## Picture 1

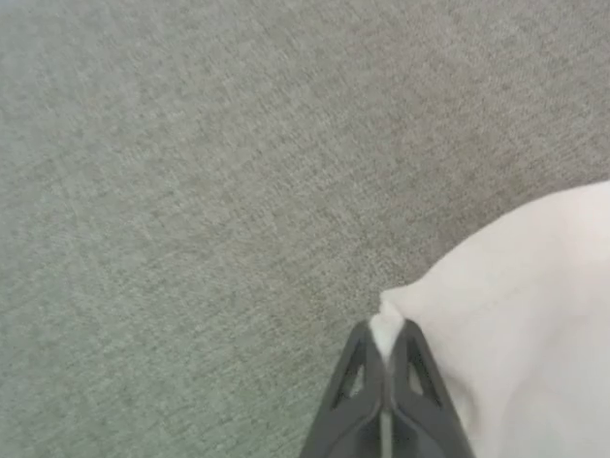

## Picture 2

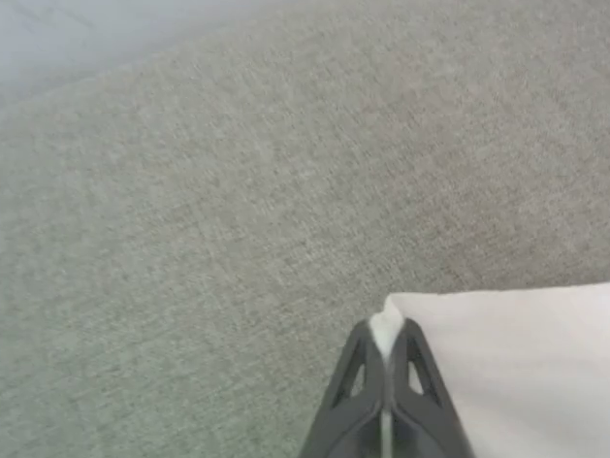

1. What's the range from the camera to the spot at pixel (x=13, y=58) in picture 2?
It's roughly 30.4 cm from the lens.
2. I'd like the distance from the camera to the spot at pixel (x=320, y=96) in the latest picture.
About 16.4 cm from the camera.
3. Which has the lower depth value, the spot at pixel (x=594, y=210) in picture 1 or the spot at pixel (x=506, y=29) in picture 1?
The spot at pixel (x=594, y=210) in picture 1, it seems.
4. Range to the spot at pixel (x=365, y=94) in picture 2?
Estimated at 16.2 cm.
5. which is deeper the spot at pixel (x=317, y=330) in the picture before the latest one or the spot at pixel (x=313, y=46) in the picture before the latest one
The spot at pixel (x=313, y=46) in the picture before the latest one is the more distant one.
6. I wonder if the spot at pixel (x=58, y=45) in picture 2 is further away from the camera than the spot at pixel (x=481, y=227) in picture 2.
yes
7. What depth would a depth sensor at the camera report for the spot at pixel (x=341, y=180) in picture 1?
13.0 cm, roughly.
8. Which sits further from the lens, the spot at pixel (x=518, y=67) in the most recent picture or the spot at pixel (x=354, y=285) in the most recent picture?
The spot at pixel (x=518, y=67) in the most recent picture, I'd say.
